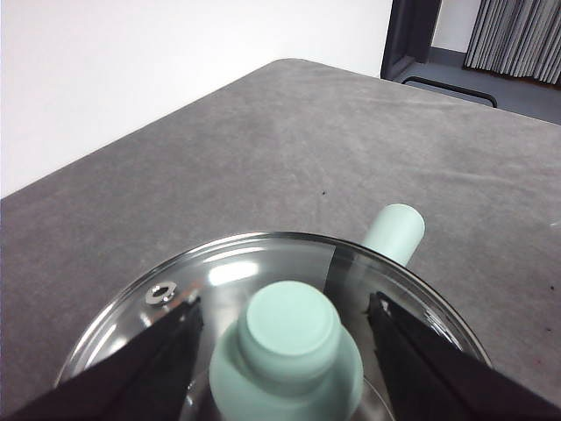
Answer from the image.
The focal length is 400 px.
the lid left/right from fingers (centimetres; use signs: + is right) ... -3
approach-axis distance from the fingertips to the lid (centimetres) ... 7
